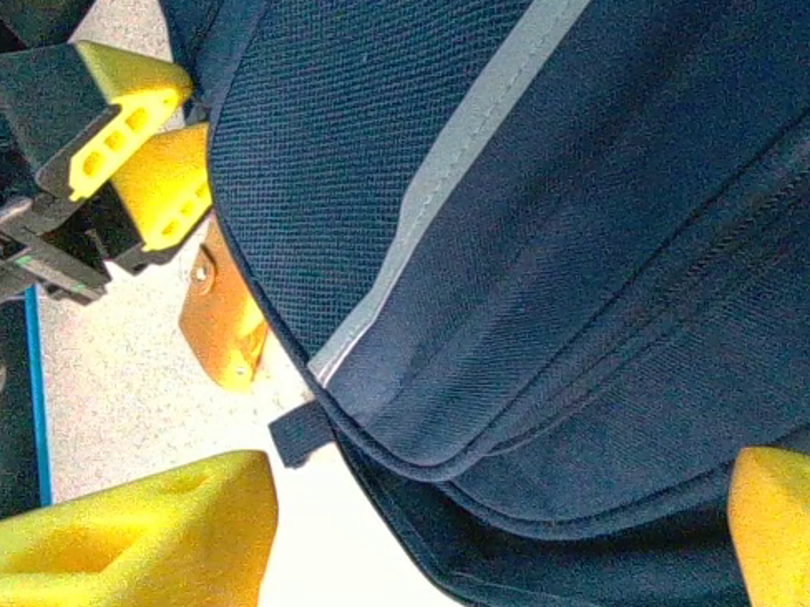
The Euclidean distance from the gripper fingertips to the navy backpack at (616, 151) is 71 mm.
